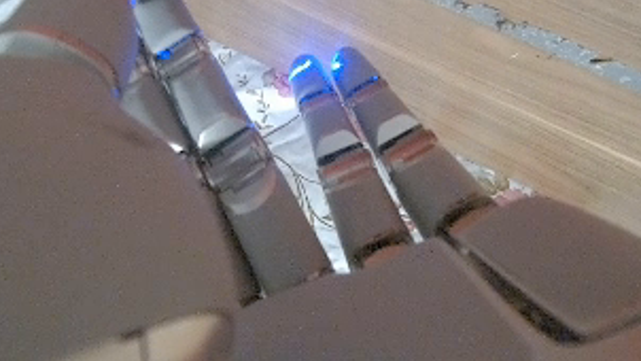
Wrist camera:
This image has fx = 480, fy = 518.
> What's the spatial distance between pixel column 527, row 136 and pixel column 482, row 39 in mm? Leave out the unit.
137
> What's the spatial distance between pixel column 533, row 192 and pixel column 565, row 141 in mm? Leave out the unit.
155
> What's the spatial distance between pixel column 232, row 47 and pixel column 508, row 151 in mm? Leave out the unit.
314
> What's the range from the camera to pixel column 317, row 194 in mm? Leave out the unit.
525
